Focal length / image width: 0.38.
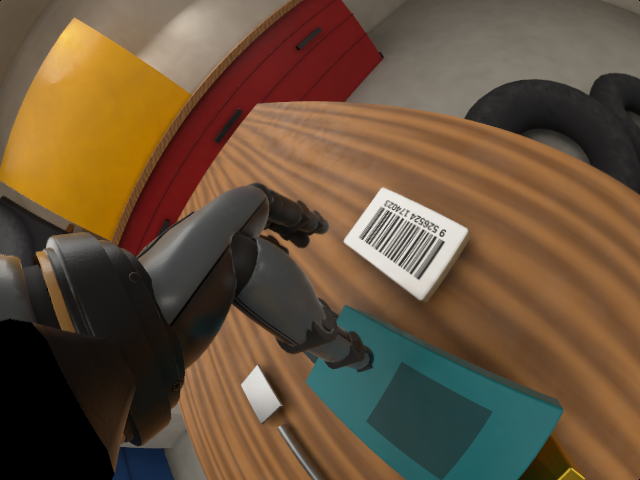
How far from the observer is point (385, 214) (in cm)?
28.3

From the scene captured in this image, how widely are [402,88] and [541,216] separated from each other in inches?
75.62

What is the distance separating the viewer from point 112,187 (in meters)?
1.38

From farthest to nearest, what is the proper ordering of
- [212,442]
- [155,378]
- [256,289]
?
[212,442] → [256,289] → [155,378]

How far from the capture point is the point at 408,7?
7.369ft

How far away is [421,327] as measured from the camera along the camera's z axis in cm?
22.9

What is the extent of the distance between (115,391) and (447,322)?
0.26 m

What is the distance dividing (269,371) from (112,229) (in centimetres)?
207.7

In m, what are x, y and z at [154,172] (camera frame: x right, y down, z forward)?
(-1.196, -0.488, 1.407)

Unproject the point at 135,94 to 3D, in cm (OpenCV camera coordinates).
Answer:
(-136.3, -107.5, 117.5)

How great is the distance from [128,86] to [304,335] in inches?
82.01

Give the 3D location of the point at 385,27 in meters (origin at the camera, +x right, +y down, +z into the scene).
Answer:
(0.894, -2.899, 2.293)

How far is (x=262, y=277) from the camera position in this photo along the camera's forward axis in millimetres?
84

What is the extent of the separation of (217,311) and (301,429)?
0.30 metres

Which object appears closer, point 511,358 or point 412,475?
point 412,475

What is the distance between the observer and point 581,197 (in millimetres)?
150

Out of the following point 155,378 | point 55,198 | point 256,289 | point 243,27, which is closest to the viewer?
point 155,378

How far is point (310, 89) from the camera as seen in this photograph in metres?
1.77

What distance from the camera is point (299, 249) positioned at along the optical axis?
1.269 feet

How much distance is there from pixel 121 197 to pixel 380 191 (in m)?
2.07

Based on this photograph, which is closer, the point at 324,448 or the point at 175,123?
the point at 324,448

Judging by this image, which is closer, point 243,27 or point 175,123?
point 175,123

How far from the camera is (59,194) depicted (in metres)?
1.08
